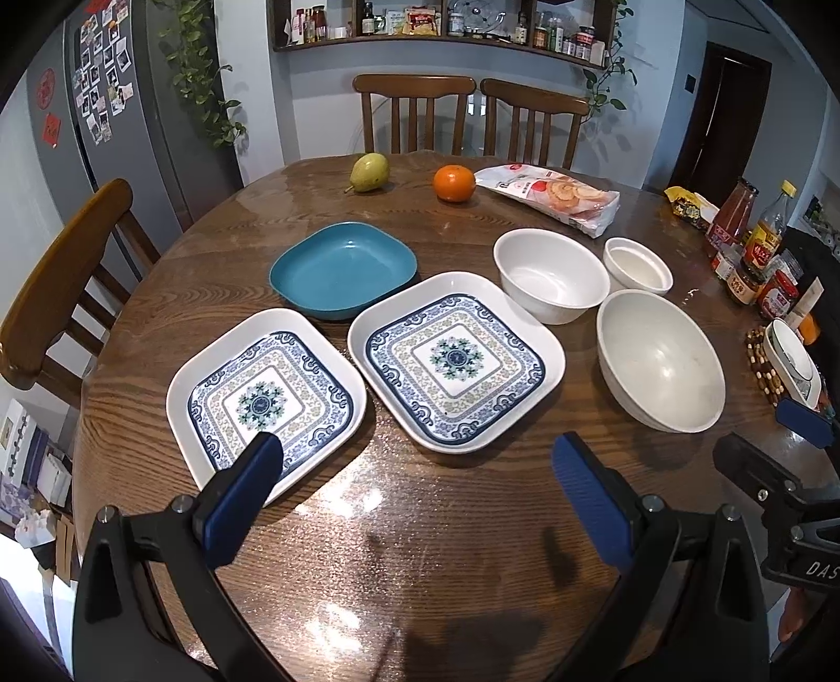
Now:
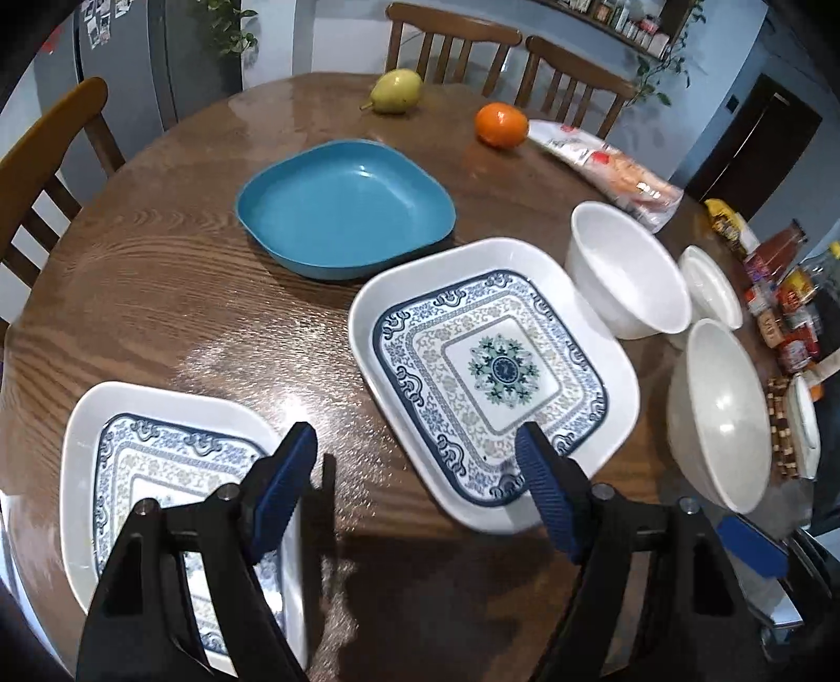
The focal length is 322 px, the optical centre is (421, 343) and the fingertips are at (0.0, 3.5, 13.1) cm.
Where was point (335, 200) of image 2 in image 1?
[335, 267]
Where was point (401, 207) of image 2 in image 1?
[379, 264]
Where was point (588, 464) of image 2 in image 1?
[523, 411]
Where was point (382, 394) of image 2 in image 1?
[374, 382]
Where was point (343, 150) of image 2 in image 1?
[335, 232]
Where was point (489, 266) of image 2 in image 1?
[442, 294]
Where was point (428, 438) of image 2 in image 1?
[406, 404]
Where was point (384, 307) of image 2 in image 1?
[371, 331]
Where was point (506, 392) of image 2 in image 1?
[458, 371]
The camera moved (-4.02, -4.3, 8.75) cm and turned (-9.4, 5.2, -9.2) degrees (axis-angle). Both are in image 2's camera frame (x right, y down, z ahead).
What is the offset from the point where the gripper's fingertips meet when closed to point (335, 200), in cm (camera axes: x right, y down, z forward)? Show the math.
Match in image 1: (335, 267)
Lens distortion: too large to triangulate
Estimated depth ≈ 21.0 cm
Right of the camera ≈ -6.2 cm
Down from the camera ≈ -10.3 cm
Offset = (right, down, depth) - fingertips = (-6.2, -10.3, 21.0) - (0.0, 3.5, 13.1) = (-6.2, -13.8, 7.9) cm
Would the fingertips close on that exact spot? no
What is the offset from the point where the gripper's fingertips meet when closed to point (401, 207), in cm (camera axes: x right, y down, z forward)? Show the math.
Match in image 1: (379, 264)
Lens distortion: small
Corrected for the turn = (379, 264) rotated by (9.4, -5.2, 9.2) degrees = (364, 195)
Parallax in x = 364 - 401 = -37 px
Pixels from centre = 364 - 421 = -57 px
Depth = (focal length * move right - pixels from centre * move ahead) / parallax = (322 * (-4.02) - (-57) * 8.75) / (-37) = (-1294.44 - (-498.75)) / (-37) = -795.69 / (-37) = 21.5 cm
Right of the camera ≈ -1.4 cm
Down from the camera ≈ -9.6 cm
Offset = (right, down, depth) - fingertips = (-1.4, -9.6, 21.5) - (0.0, 3.5, 13.1) = (-1.4, -13.1, 8.4) cm
Would the fingertips close on that exact spot? no
